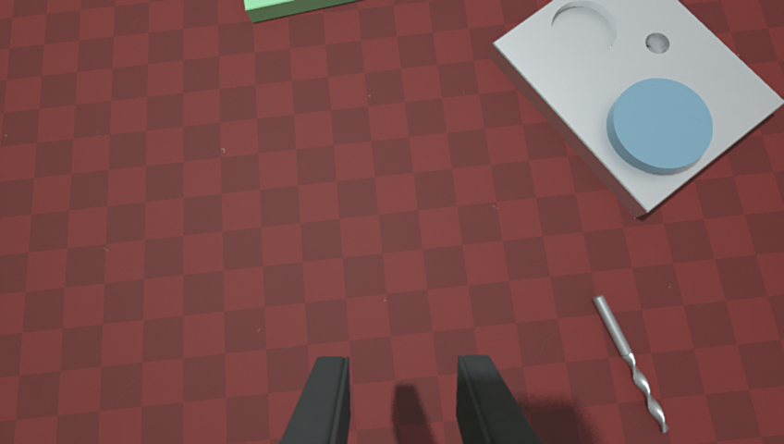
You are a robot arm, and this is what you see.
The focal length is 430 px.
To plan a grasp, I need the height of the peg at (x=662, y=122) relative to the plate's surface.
7 mm

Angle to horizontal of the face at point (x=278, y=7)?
88 degrees

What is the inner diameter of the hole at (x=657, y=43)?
11 mm

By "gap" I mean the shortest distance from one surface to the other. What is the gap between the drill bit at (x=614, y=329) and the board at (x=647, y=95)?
38 mm

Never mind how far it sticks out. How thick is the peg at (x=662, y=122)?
41 mm

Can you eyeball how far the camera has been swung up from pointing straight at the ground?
12 degrees

